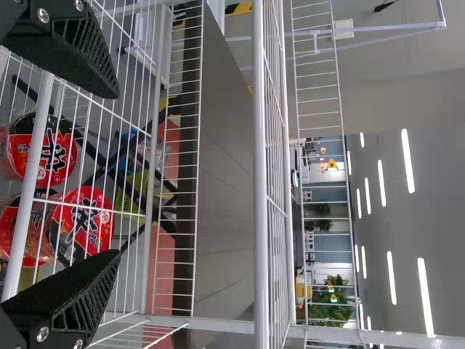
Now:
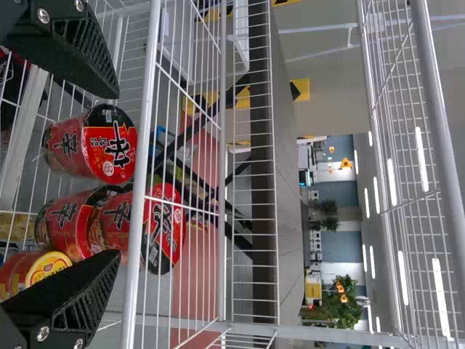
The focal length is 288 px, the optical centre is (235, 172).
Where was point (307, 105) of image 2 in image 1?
[300, 106]
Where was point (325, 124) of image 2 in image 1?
[317, 125]
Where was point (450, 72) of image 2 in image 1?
[439, 75]
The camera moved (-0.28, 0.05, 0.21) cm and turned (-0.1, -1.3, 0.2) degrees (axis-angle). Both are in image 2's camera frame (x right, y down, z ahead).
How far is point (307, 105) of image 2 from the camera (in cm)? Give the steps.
In image 1: (300, 106)
Lens distortion: small
Without the rotation = (300, 106) rotated by (0.1, 1.3, -0.2) degrees = (307, 105)
Parallax in x = 307 - 307 = 0 px, too small to triangulate
Estimated depth ≈ 175.2 cm
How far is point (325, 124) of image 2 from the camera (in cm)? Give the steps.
In image 1: (317, 125)
Lens distortion: small
Without the rotation = (317, 125) rotated by (0.1, 1.3, -0.2) degrees = (324, 124)
Parallax in x = 324 - 325 = -1 px, too small to triangulate
Estimated depth ≈ 203.2 cm
